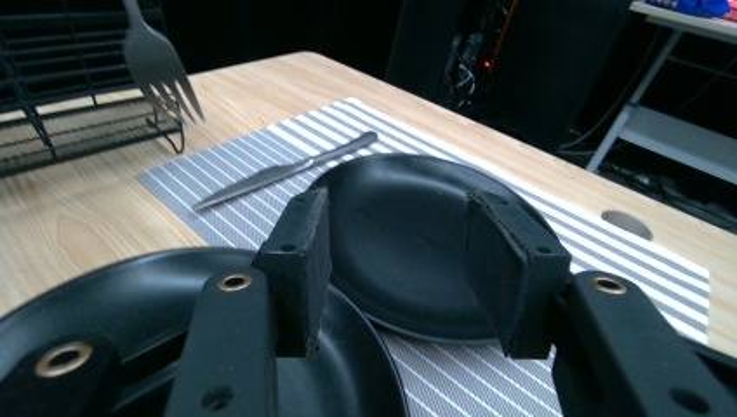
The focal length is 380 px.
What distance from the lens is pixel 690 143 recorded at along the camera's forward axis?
4.672 feet

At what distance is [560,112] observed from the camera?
4.982 feet

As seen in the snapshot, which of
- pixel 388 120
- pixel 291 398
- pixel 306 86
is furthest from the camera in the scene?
pixel 306 86

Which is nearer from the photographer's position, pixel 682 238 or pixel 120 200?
pixel 120 200

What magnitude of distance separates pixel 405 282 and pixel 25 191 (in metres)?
0.31

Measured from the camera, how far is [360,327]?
210 mm

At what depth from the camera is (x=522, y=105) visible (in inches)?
69.26

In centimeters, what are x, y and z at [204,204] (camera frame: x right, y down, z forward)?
(-13.6, -0.5, 31.5)

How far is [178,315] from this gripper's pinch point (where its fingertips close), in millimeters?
166

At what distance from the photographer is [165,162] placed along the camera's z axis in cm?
35.8

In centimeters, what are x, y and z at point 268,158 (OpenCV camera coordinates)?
(-10.1, -5.2, 38.9)

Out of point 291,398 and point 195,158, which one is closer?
point 291,398

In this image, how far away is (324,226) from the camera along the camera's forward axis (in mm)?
95

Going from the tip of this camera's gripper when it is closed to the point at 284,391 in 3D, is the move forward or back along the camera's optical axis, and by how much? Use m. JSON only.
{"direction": "forward", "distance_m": 0.083}

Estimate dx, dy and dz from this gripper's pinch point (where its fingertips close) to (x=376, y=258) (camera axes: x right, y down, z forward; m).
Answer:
(-0.002, 0.029, 0.178)

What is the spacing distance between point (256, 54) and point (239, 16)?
0.478ft

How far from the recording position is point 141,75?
1.032 feet

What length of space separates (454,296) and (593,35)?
4.883ft

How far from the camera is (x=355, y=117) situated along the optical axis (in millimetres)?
490

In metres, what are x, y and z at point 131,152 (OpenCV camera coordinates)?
(-0.229, -0.056, 0.364)

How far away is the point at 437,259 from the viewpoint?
0.978 feet

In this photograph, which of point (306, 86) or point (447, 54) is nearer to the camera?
point (306, 86)

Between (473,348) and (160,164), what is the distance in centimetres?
31.7

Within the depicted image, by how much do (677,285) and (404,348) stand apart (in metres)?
0.26

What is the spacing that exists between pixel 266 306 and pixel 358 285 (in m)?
0.20

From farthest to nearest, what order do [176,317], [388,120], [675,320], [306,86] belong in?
[306,86] > [388,120] > [675,320] > [176,317]

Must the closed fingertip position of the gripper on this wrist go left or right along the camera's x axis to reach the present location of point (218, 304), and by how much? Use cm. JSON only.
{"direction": "left", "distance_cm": 3.4}
